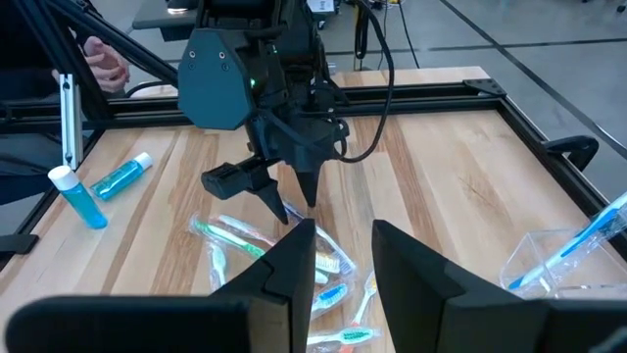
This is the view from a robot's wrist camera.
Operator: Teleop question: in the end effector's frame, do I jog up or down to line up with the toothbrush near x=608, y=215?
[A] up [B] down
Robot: B
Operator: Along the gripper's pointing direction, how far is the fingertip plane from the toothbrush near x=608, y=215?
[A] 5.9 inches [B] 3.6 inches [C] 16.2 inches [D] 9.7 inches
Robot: A
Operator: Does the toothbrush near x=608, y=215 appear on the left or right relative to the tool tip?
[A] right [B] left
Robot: A
